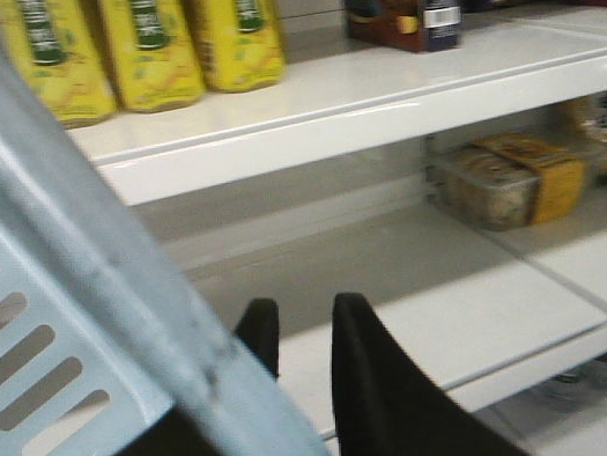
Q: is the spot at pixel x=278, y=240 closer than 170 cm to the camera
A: Yes.
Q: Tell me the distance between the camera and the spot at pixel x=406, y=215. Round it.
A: 85 cm.
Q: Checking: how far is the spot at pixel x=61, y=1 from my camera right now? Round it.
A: 37 cm.
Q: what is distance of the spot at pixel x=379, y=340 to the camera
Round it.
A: 10 cm.
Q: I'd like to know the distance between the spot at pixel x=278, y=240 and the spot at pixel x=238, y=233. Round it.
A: 6 cm.
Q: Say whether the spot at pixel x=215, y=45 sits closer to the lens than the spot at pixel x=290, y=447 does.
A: No.
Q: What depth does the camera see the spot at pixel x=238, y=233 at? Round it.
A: 81 cm.
